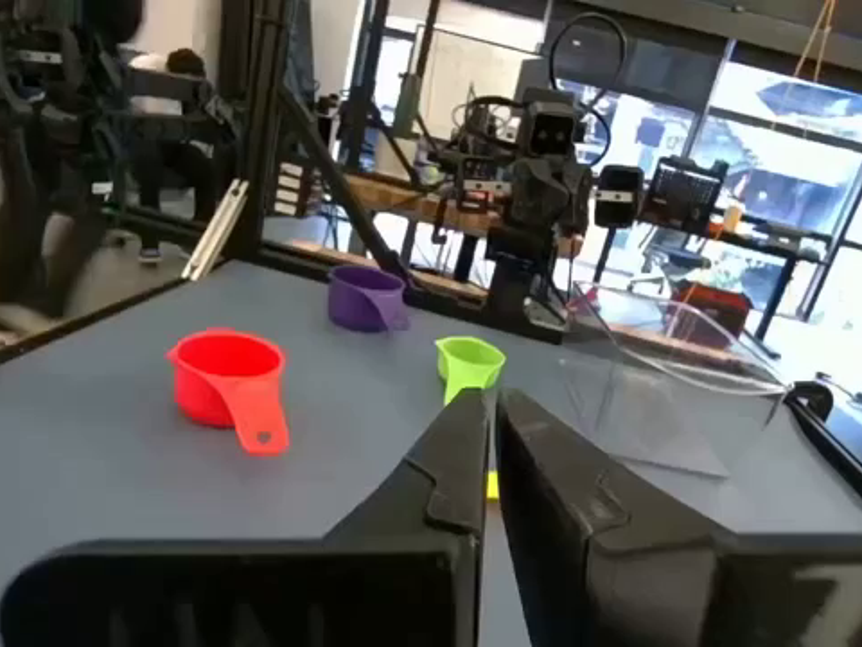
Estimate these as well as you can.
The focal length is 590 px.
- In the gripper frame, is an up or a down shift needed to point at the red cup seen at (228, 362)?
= down
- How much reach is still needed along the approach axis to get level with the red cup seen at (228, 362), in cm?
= 32.6
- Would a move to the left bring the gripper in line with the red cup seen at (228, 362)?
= yes
